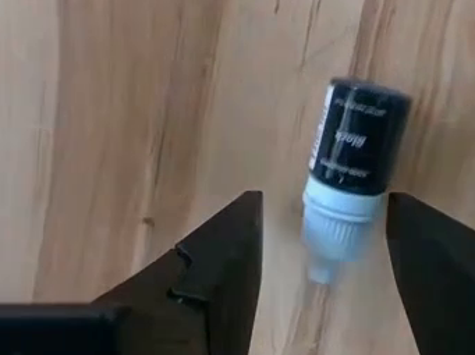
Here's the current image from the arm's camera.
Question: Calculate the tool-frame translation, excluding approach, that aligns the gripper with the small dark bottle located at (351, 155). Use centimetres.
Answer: Right by 0.2 cm, then up by 1.9 cm

